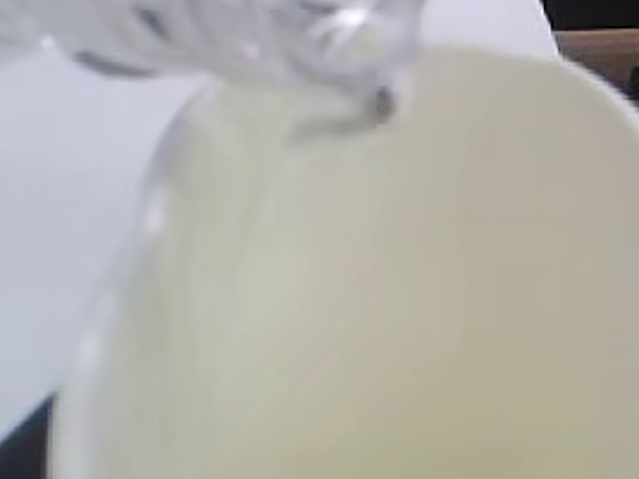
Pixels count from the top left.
Question: Determine whether the point at (134,399) is positioned at a distance of less than 20cm from the camera. Reply YES or NO.
Answer: YES

Question: How much distance separates the camera from the point at (106,144)? No need to be exact.
Answer: It's 51cm away.

Question: Find the real distance, not the image one, between the point at (101,237) and the point at (528,44). No need to be exact.
Answer: Best guess: 25cm.

Question: distance camera the point at (58,196)
No need to be exact.
Answer: Around 48cm.

Question: What distance is there between the point at (58,196) and the point at (156,422)? No need to be exact.
Answer: Roughly 38cm.

Question: How far does the point at (156,422) lie from the point of view of this shot? No need to be exact.
Answer: Its depth is about 11cm.

